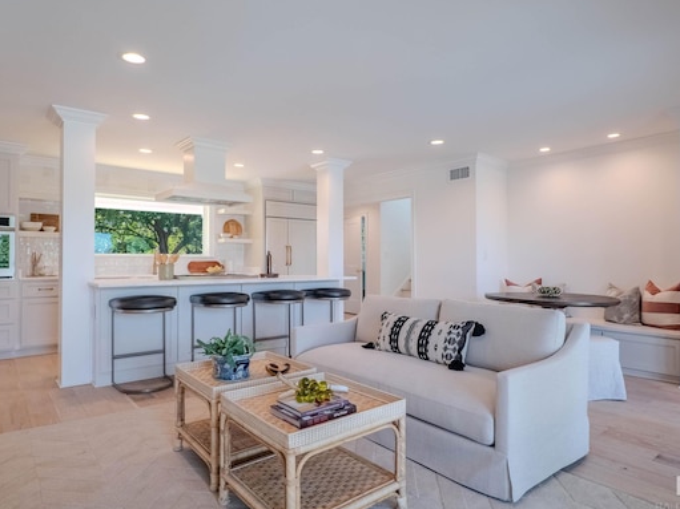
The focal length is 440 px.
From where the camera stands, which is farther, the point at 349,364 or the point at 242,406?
the point at 349,364

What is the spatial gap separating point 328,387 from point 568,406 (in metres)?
1.33

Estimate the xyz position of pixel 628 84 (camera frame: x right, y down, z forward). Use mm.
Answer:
(2167, -1278, 3289)

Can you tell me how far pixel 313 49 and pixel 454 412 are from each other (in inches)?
89.4

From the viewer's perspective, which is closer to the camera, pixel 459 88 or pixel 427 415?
pixel 427 415

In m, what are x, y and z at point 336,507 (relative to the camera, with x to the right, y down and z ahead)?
(-0.02, 1.03, 1.80)

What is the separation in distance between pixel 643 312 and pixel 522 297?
126 cm

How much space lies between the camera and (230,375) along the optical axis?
2.38 meters

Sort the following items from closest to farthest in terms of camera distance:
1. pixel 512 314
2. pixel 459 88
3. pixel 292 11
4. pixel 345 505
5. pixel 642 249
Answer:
pixel 345 505
pixel 292 11
pixel 512 314
pixel 459 88
pixel 642 249

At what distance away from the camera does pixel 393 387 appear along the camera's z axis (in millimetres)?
2558

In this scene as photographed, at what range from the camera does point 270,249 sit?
23.7 ft

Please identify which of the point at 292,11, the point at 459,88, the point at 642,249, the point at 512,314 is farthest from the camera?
the point at 642,249

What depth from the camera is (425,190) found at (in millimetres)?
6197

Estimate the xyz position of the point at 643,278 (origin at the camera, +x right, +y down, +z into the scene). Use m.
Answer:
(3.30, 0.26, 4.79)

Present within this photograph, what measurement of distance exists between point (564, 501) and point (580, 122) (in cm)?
350

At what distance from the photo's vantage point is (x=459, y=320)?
3.00 meters

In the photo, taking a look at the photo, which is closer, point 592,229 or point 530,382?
point 530,382

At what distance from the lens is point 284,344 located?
5005mm

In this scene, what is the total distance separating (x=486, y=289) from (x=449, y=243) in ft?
2.49

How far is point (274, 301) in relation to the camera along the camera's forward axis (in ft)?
15.0

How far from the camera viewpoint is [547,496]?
2108 millimetres

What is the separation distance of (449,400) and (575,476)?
0.78 metres

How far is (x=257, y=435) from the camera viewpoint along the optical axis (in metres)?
1.83
